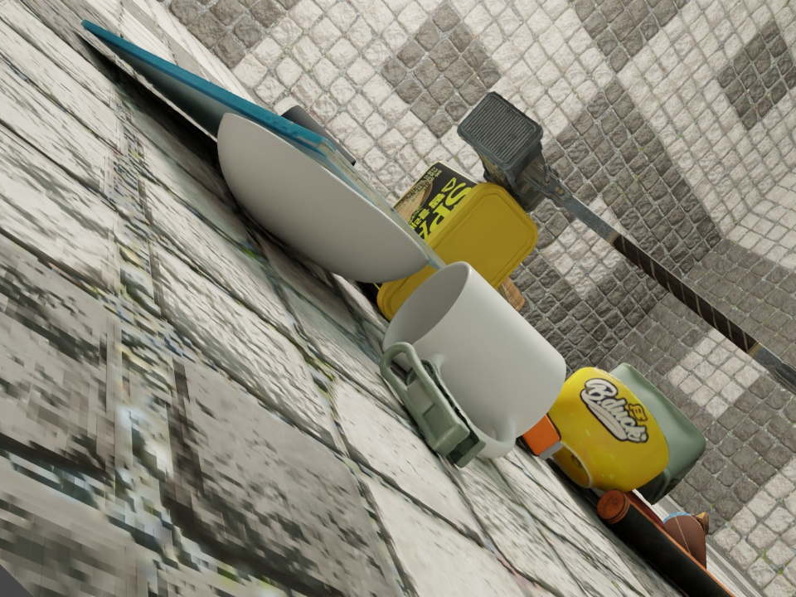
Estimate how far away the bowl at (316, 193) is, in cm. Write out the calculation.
Endpoints: (219, 124), (419, 270)
Actual size ≈ 15.1 cm
Size in pixels = √((419 - 219)² + (270 - 124)²) = 248 px
Focal length ≈ 760 px
Distance from the camera = focal length × actual size / size in pixels = 760 × 15.1 / 248 = 46.3 cm
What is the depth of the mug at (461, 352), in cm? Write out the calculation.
Endpoints: (404, 301), (531, 428)
Actual size ≈ 10.8 cm
Size in pixels = √((531 - 404)² + (428 - 301)²) = 180 px
Distance from the camera = focal length × actual size / size in pixels = 760 × 10.8 / 180 = 45.6 cm
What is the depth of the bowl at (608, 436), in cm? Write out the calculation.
Endpoints: (601, 369), (601, 490)
Actual size ≈ 11.0 cm
Size in pixels = 490 - 369 = 121 px
Distance from the camera = focal length × actual size / size in pixels = 760 × 11.0 / 121 = 69.1 cm
